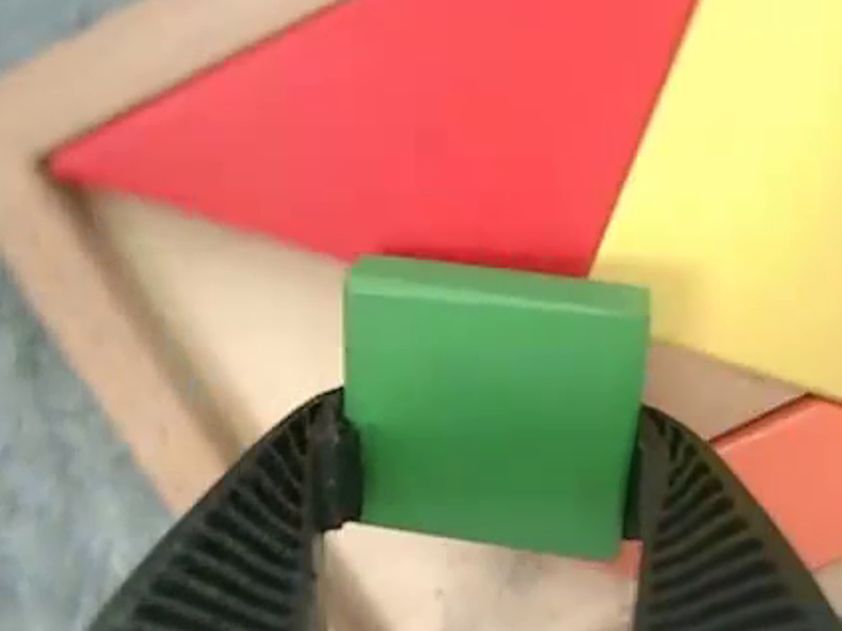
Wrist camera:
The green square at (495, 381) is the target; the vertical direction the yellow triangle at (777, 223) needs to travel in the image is down.
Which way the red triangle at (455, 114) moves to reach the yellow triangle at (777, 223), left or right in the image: right.
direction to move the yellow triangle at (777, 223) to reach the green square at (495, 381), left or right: left
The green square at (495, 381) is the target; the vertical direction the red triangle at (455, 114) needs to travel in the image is down.
